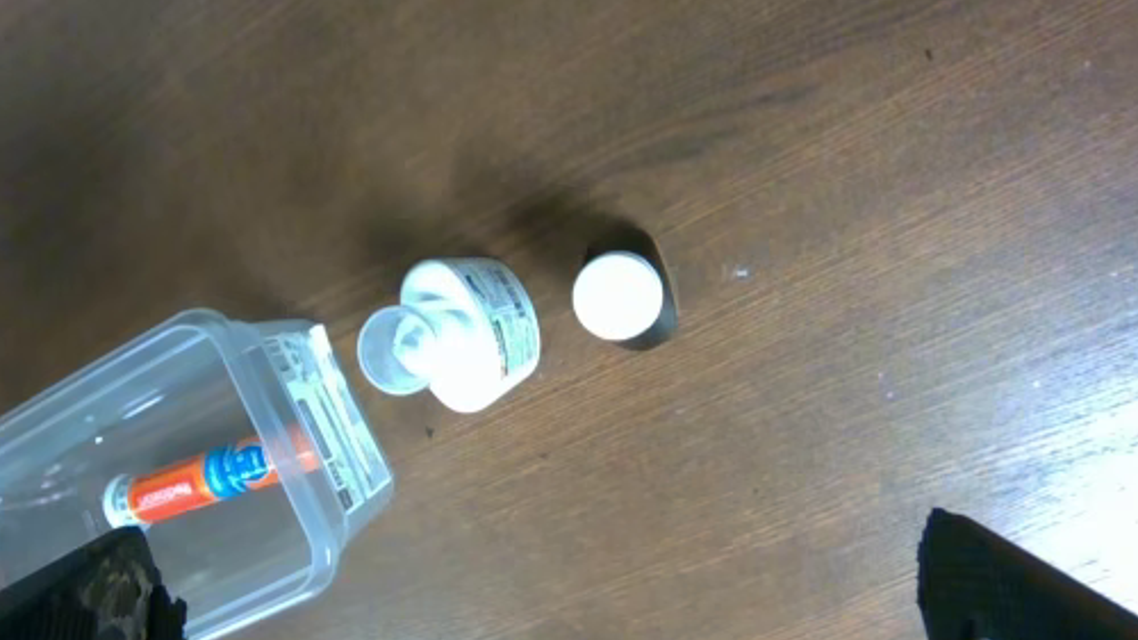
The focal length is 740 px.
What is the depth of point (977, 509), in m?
0.328
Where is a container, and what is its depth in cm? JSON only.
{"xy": [1, 538], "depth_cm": 47.7}
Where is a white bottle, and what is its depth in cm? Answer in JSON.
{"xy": [451, 345], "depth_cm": 27.2}
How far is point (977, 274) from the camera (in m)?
0.321
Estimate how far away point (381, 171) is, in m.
0.390
